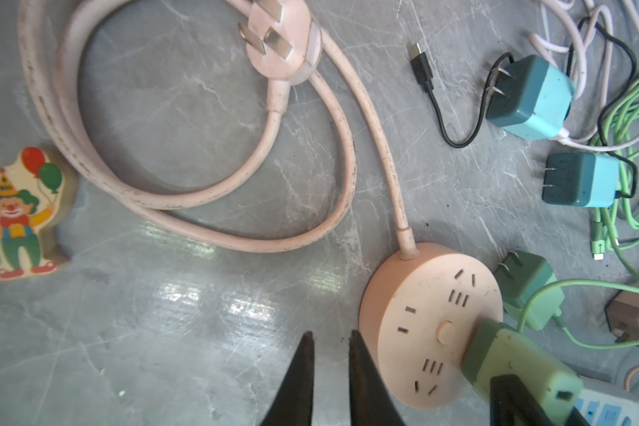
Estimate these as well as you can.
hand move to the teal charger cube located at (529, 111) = 137 mm right, 70 mm up and 110 mm forward.
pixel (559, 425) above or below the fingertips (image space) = Below.
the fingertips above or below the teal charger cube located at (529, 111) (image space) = Below.
